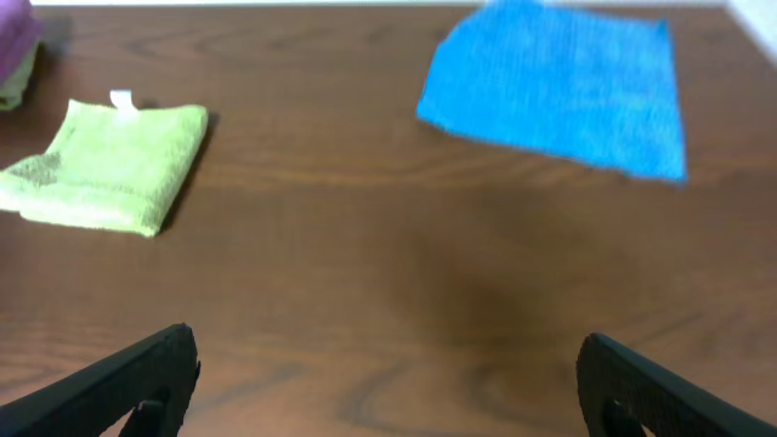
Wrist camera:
how much further does the gripper need to advance to be level with the green cloth @ 101,183
The green cloth @ 101,183 lies ahead of the gripper tips, along the gripper axis, by 29.1 cm.
gripper has to go right for the green cloth @ 101,183?
Nope.
